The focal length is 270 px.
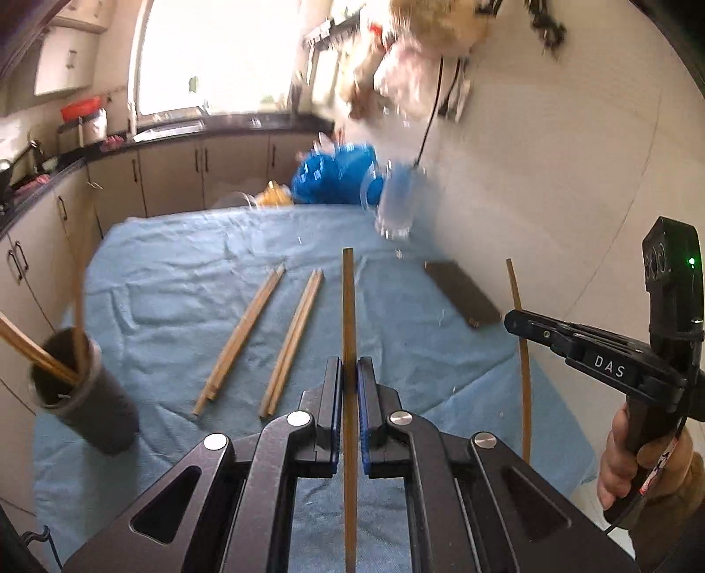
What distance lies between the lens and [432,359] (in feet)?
1.056

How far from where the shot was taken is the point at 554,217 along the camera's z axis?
0.381 m

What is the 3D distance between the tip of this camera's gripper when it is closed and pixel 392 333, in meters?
0.223

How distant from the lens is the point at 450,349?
34.0 cm

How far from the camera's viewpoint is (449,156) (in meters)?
0.599

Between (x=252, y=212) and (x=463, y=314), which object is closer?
(x=463, y=314)

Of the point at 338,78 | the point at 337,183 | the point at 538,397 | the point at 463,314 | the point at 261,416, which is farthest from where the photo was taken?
the point at 338,78

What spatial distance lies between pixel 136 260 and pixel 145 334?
178 millimetres

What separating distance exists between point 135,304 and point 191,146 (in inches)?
46.39

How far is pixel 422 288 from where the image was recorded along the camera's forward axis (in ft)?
1.419

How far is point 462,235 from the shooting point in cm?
61.8

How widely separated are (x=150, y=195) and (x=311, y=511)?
5.125 feet

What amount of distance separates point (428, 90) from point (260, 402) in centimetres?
79.1

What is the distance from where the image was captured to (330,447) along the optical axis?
2.66 inches

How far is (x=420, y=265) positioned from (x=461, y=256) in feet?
0.695

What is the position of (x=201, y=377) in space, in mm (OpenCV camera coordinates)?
(-154, 86, 241)

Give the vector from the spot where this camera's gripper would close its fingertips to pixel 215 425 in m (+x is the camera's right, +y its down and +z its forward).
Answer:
(-0.124, 0.086, 0.077)

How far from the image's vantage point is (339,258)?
452 millimetres

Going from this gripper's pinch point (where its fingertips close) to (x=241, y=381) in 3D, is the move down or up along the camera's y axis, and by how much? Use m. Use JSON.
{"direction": "down", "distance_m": 0.054}

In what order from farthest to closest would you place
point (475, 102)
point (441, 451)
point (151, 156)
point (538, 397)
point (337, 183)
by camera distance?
point (151, 156) → point (337, 183) → point (475, 102) → point (538, 397) → point (441, 451)

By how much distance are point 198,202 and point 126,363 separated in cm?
131.6

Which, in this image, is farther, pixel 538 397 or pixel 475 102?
pixel 475 102

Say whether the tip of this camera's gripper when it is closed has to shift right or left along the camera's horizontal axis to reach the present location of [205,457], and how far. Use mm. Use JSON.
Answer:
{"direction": "left", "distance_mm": 38}

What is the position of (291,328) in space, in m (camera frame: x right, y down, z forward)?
(-0.069, 0.040, 0.317)

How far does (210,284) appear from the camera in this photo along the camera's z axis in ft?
1.141

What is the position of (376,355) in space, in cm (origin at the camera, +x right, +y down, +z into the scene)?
(3.1, 7.2, 31.2)
